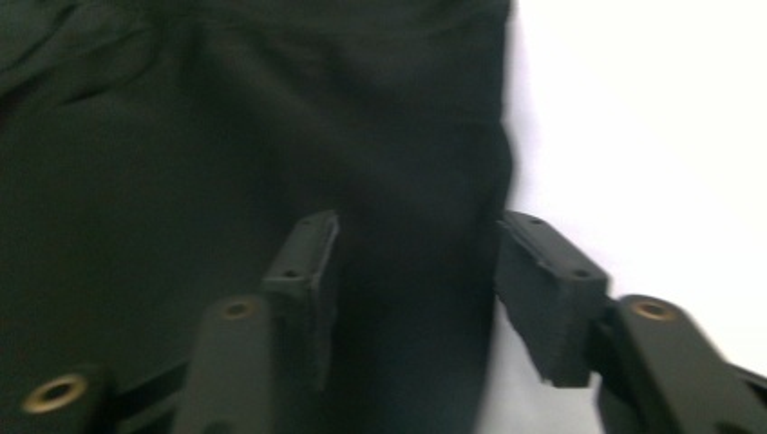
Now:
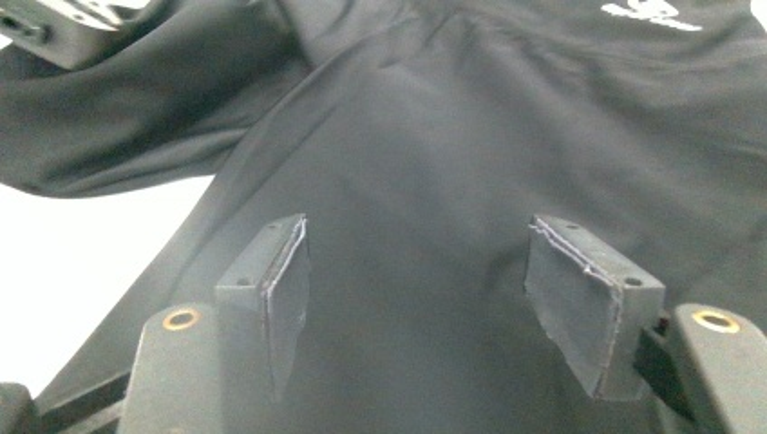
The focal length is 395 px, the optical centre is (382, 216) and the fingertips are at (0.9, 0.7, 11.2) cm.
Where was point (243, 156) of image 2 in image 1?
out of view
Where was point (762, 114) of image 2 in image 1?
[478, 77]
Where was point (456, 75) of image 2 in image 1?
[181, 89]
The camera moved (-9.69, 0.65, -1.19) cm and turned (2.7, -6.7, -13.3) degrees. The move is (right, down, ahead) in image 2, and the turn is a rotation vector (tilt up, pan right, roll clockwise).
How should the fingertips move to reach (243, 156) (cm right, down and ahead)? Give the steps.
Match in image 1: out of view, so can't triangulate
Depth by eye ≈ 18.4 cm
Right of the camera = (x - centre x) · depth / focal length = (243 - 382) · 18.4 / 395 = -6.5 cm
Down from the camera = (y - centre y) · depth / focal length = (156 - 216) · 18.4 / 395 = -2.8 cm
From the fingertips = (right, down, depth) - fingertips = (-6.5, -2.8, 18.4) - (0.9, 0.7, 11.2) = (-7.4, -3.5, 7.2) cm
Is that point where the fingertips would close? no
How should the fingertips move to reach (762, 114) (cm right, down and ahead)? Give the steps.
Match in image 1: (478, 77)
Lens distortion: small
With the camera's turn undone = (478, 77) rotated by (-2.7, 6.7, 13.3) degrees = (555, 124)
Parallax in x = 555 - 762 = -207 px
Pixels from centre = 555 - 382 = 173 px
Depth = (focal length · move right - pixels from centre · move ahead) / parallax = (395 · (-9.69) - 173 · (-1.19)) / (-207) = (-3827.55 - (-205.87)) / (-207) = -3621.68 / (-207) = 17.5 cm
Right of the camera ≈ 17.0 cm
Down from the camera ≈ -4.5 cm
From the fingertips = (right, down, depth) - fingertips = (17.0, -4.5, 17.5) - (0.9, 0.7, 11.2) = (16.1, -5.2, 6.3) cm
Is that point where the fingertips would close? no
